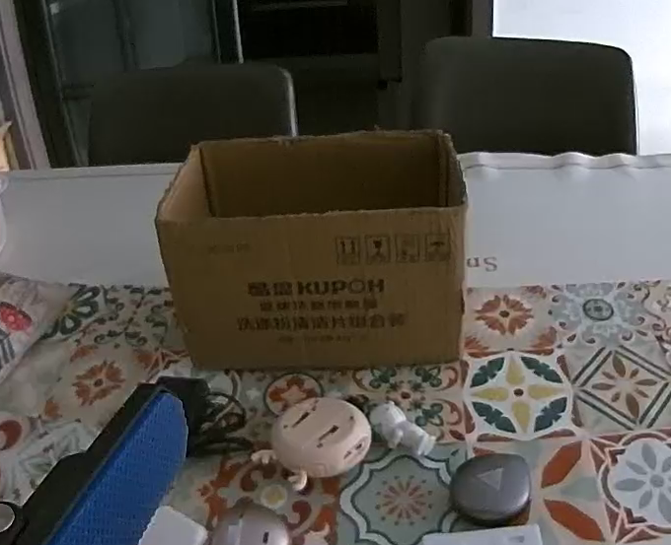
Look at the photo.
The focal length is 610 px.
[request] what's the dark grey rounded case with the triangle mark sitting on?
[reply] It's on the patterned tablecloth.
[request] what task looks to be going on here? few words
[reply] Probably packing small items into a box
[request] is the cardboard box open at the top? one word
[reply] Yes
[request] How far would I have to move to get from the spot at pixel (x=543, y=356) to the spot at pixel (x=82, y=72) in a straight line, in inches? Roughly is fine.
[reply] Roughly 72 inches.
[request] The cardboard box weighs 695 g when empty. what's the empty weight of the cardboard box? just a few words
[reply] 695 g
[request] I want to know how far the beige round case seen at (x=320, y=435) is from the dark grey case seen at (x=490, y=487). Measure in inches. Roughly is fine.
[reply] Roughly 5 inches.
